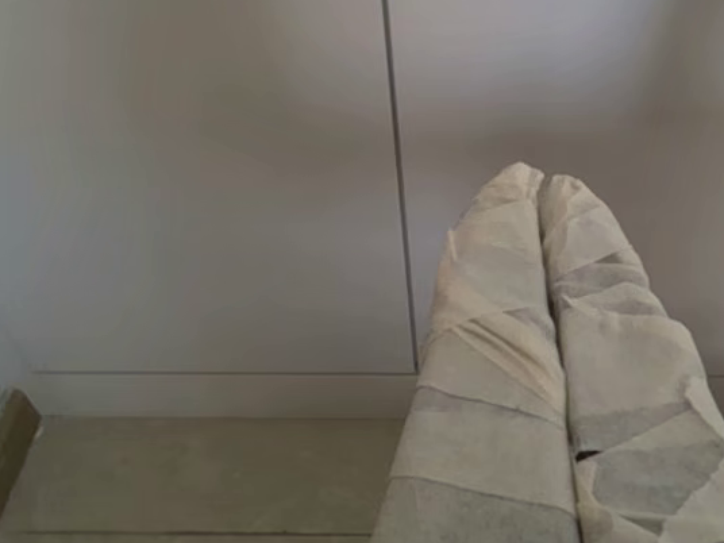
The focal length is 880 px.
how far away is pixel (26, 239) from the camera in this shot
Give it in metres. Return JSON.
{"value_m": 0.901}
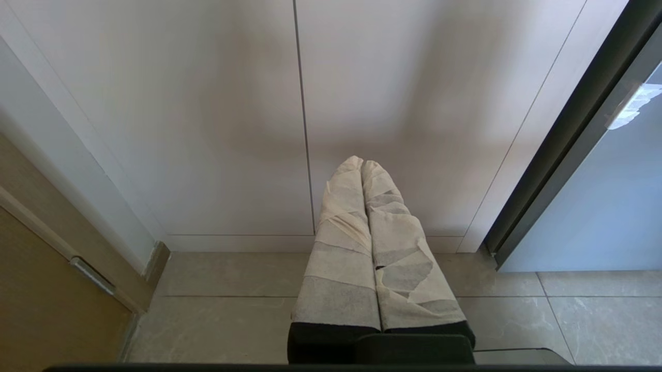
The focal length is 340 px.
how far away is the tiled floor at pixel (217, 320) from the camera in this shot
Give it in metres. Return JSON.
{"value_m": 0.987}
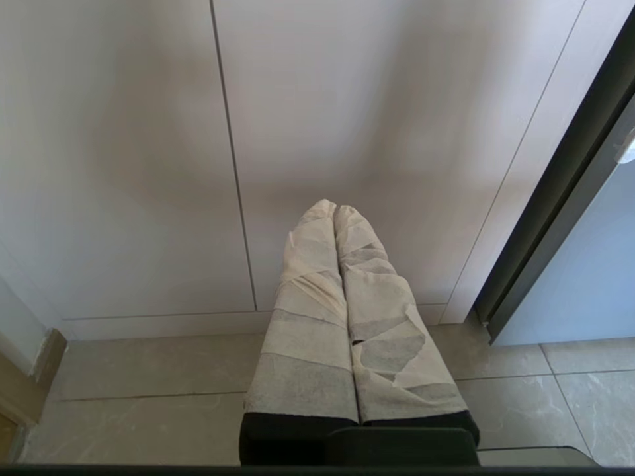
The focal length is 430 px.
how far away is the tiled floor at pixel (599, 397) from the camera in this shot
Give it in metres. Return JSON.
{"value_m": 1.034}
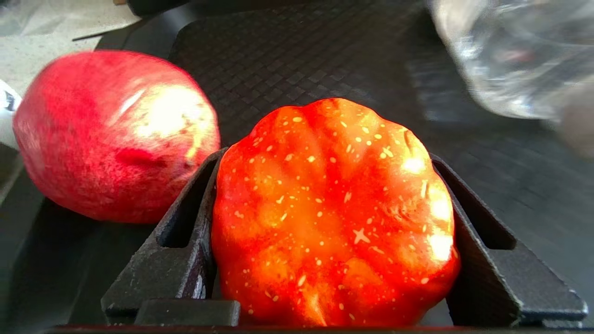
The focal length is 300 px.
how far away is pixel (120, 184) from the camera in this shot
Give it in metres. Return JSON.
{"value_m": 0.129}
